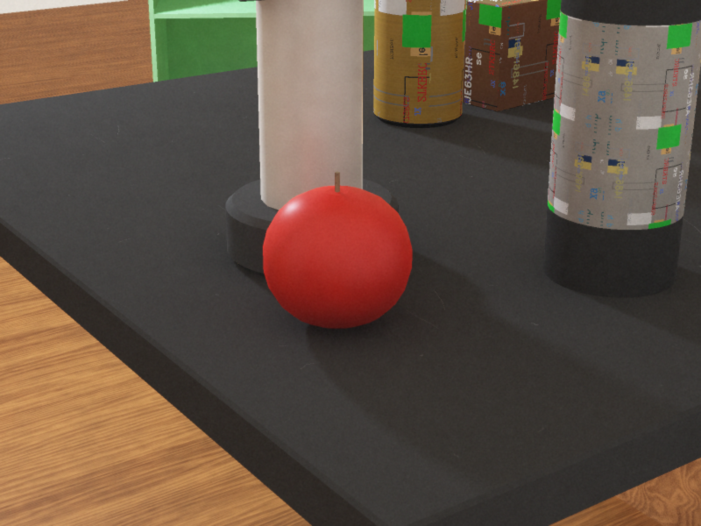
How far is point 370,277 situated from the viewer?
59.4cm

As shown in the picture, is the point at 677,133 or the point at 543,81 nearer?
the point at 677,133

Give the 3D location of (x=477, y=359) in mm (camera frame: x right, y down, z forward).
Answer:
(63, 48, 597)

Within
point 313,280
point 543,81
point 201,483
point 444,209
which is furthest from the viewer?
point 201,483

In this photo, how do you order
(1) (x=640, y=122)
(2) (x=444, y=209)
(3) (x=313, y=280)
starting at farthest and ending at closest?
(2) (x=444, y=209), (1) (x=640, y=122), (3) (x=313, y=280)

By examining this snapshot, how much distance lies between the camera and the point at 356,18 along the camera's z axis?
66.5 cm

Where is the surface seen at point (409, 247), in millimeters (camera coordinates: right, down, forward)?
(30, -8, 618)

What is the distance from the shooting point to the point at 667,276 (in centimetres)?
67.5

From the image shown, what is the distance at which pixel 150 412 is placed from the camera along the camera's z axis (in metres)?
1.97

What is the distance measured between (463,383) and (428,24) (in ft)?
1.48

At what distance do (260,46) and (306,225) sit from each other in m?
0.13

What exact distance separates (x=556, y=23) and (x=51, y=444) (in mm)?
1149

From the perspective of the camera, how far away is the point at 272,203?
2.293ft

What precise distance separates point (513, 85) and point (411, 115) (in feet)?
0.37

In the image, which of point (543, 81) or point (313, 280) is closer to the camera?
point (313, 280)

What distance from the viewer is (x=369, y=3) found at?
2244mm

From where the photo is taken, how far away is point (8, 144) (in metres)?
0.94

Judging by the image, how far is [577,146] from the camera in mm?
650

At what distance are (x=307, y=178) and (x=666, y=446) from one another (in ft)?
0.83

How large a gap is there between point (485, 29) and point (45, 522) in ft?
3.33

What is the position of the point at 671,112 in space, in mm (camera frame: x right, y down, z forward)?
(168, -79, 633)

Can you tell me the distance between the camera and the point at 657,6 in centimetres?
60.9
